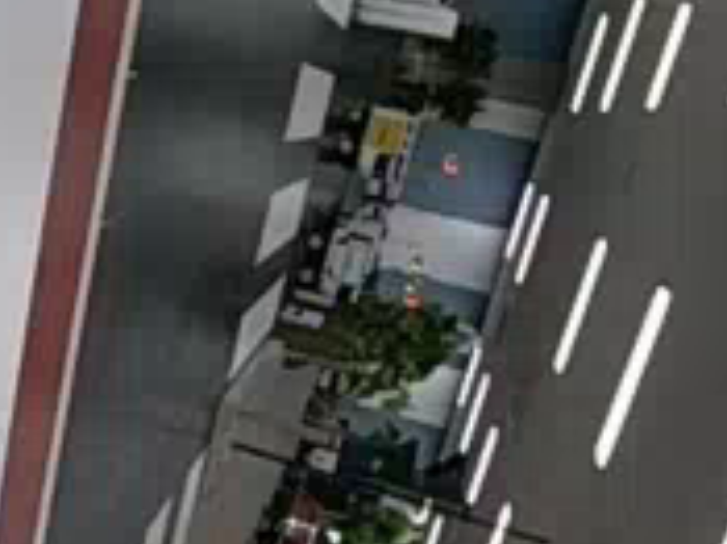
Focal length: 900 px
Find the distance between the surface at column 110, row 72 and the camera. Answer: Approx. 286.2 cm.
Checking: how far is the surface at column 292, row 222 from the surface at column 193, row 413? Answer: Approx. 260.1 cm.
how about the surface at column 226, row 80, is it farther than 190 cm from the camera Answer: Yes.
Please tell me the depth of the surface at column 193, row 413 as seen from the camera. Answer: Approx. 580.0 cm.
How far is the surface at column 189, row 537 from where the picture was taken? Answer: Approx. 655.4 cm.
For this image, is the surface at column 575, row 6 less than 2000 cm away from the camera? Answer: Yes.
